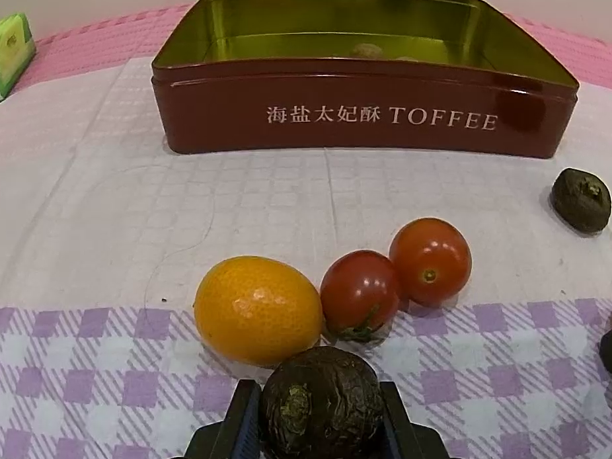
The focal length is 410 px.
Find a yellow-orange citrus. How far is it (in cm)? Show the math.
Location: (259, 313)
Edges: (195, 297), (321, 324)
Apparent size = √((321 − 195)² + (324 − 297)²) = 129 px
Real size ≈ 3.9 cm
Depth = focal length × real size / apparent size = 410 × 3.9 / 129 = 12.4 cm
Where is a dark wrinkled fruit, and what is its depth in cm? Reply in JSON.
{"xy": [321, 400], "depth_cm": 9.9}
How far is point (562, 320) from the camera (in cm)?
14.3
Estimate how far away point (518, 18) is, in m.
0.371
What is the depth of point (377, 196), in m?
0.181
